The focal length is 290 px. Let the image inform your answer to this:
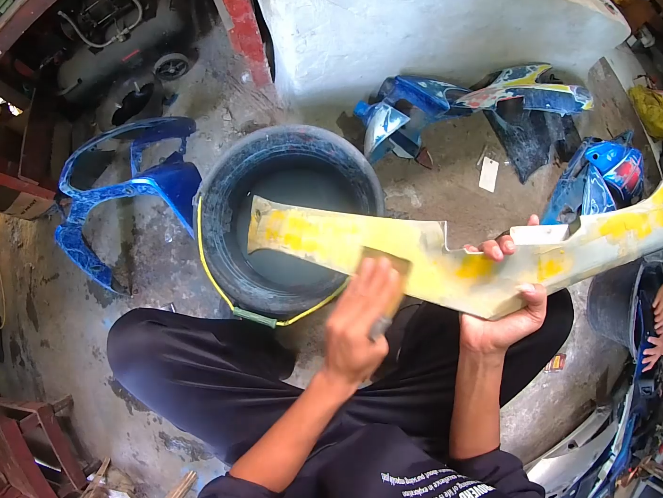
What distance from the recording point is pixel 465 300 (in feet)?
0.96

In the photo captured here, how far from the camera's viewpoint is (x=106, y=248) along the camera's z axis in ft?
2.34

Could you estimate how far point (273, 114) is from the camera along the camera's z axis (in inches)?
28.71

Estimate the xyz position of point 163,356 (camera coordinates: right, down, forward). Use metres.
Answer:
(-0.196, 0.126, 0.283)

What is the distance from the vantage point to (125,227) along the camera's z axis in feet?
2.36

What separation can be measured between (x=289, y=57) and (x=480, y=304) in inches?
19.64

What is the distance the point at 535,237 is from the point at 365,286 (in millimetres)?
213

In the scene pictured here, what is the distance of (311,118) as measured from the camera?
2.259 feet

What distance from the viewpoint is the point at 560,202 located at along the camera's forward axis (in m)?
0.70

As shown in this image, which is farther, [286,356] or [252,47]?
[286,356]

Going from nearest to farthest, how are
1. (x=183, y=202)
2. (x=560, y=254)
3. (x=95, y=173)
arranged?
(x=560, y=254), (x=183, y=202), (x=95, y=173)

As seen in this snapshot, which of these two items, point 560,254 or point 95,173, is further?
point 95,173

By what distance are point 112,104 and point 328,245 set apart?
0.94 metres

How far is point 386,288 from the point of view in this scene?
33.4 cm

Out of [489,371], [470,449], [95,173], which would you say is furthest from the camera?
[95,173]

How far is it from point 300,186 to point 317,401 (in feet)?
1.41

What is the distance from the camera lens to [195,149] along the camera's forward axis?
28.88 inches

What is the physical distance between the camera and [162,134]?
52.3 cm

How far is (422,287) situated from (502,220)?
577mm

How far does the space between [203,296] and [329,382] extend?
0.51 metres

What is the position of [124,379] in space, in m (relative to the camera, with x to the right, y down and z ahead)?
(-0.253, 0.161, 0.264)

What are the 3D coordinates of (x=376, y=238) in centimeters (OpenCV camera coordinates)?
(5.6, -1.4, 36.2)

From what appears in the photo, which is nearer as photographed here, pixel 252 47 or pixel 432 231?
pixel 432 231
